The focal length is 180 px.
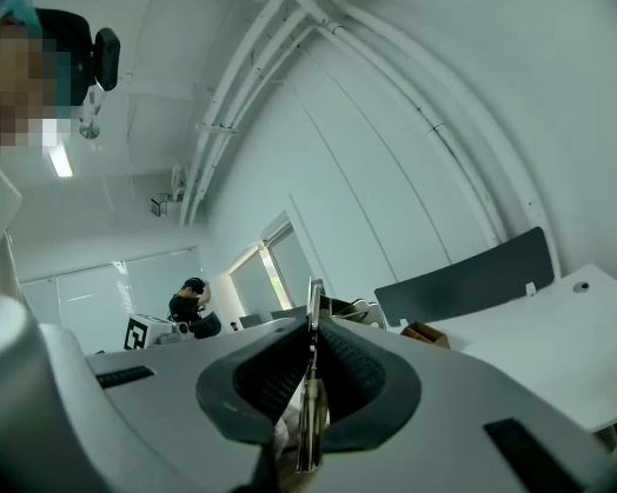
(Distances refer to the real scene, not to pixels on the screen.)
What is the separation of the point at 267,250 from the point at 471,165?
6.414 feet

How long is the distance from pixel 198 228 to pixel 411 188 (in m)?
3.297

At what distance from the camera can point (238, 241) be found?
7.125 ft

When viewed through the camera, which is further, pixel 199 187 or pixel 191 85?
pixel 199 187

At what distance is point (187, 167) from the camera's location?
6.510 feet

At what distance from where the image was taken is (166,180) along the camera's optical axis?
2636mm

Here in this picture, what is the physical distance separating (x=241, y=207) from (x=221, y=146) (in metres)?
0.719

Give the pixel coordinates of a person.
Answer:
[187, 302]

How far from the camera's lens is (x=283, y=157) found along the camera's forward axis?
52.63 inches

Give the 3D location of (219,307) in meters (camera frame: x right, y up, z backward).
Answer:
(-1.488, -1.051, -2.782)

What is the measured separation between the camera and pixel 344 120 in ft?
3.031

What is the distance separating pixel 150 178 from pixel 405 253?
12.983 ft

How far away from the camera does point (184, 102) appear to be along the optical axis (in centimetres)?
147.4

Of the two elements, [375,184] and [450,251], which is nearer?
[450,251]

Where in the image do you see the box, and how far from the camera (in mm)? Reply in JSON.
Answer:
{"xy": [425, 334], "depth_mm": 578}

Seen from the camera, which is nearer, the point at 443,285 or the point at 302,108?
the point at 443,285

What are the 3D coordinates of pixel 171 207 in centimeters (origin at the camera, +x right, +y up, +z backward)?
(-236.9, 62.2, -258.0)

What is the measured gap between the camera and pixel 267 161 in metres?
1.482

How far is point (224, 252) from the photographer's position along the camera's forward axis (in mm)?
2595
